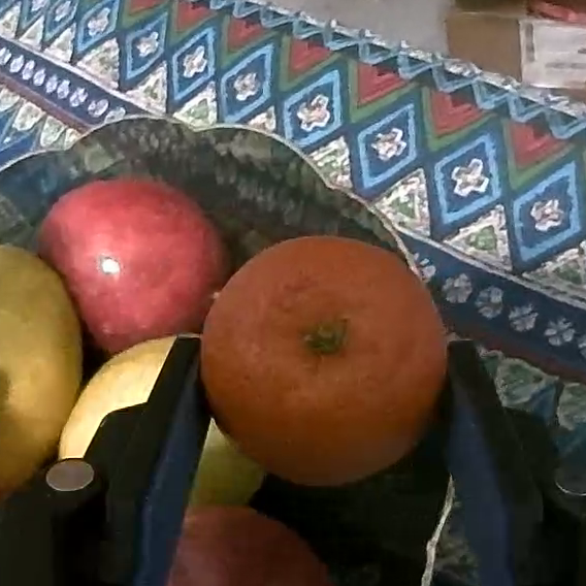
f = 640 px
Width-wise, the orange comes in at 4.1 cm.
